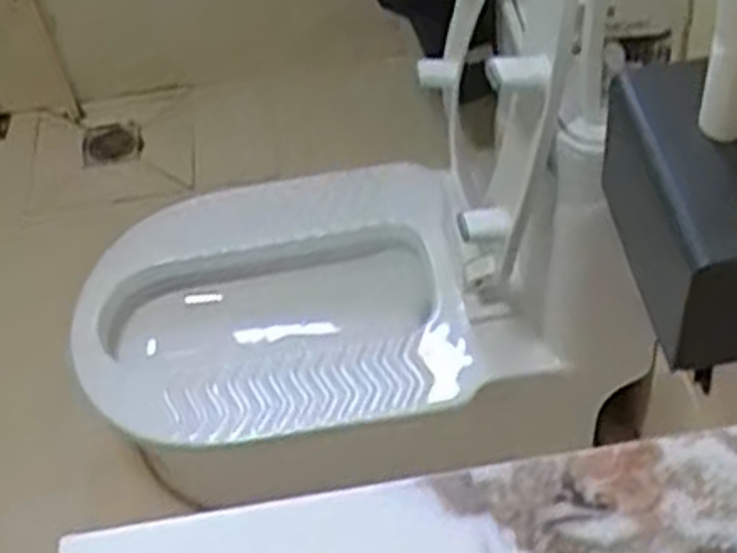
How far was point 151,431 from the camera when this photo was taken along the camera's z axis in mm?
1297

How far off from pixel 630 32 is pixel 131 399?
0.781 m

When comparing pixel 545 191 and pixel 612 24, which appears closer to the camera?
pixel 612 24

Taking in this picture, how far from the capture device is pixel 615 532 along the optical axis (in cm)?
47.1

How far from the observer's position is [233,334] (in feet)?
4.709

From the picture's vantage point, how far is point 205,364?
1403 mm

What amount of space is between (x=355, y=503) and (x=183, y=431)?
2.564 feet

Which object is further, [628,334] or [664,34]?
[628,334]

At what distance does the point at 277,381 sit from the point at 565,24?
0.569 metres

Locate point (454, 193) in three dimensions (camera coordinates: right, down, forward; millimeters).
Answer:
(109, -105, 1326)

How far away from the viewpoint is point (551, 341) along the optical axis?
121.6 centimetres

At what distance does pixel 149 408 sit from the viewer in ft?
4.360

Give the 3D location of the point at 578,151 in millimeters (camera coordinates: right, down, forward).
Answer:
(203, -120, 1010)

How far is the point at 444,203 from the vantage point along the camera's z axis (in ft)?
4.476

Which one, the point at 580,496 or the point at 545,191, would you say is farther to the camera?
the point at 545,191

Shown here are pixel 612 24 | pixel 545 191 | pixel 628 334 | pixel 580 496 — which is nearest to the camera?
pixel 580 496

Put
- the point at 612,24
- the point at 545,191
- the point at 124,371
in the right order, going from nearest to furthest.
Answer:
the point at 612,24 → the point at 545,191 → the point at 124,371

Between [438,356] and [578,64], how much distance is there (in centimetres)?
44.0

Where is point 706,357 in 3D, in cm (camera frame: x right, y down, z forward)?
(23.5, 5.7, 72.8)

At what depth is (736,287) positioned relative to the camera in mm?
673

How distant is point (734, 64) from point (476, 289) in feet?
2.080

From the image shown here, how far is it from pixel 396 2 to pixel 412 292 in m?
0.394

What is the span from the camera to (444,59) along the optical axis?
47.23 inches
